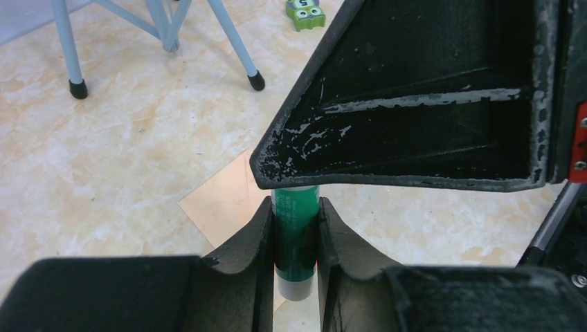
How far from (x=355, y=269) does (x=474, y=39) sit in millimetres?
60

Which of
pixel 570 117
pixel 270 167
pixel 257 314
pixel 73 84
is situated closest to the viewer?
pixel 570 117

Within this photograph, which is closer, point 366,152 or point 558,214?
point 366,152

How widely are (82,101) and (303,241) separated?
424 millimetres

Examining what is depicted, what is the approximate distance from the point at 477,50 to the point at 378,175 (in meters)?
0.040

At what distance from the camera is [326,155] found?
0.095 meters

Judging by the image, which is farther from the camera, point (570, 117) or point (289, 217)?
point (289, 217)

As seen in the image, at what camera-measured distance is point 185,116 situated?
0.400 metres

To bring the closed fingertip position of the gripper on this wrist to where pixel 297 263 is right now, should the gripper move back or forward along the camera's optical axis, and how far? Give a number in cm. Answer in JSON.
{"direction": "back", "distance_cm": 2.2}

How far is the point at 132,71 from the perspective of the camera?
42.8 centimetres

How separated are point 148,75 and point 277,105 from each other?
0.193 metres

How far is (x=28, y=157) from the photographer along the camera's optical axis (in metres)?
0.363

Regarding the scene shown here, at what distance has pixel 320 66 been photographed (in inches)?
3.23

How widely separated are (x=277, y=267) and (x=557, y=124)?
10.9 centimetres

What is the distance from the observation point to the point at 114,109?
398 millimetres

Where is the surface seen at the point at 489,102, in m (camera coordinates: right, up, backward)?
(0.047, 0.016, -0.073)

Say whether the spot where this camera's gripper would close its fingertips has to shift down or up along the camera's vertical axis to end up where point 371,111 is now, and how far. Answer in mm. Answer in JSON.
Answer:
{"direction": "up", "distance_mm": 35}

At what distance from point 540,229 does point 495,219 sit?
0.055 metres

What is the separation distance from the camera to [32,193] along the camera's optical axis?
34.3 centimetres

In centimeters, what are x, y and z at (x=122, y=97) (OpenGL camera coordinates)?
(-24.2, 9.5, -40.8)

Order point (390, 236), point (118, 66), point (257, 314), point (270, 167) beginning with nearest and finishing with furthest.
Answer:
point (257, 314), point (270, 167), point (390, 236), point (118, 66)

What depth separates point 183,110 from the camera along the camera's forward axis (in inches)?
15.88

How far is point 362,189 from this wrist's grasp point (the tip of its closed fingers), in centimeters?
23.3

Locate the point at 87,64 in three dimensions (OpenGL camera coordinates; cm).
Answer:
(-30.6, 14.7, -43.0)

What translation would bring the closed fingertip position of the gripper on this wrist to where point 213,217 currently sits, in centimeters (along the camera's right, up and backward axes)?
(-9.7, -4.0, -19.2)

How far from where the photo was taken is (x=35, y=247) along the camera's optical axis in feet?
1.042

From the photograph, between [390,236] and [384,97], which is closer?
[384,97]
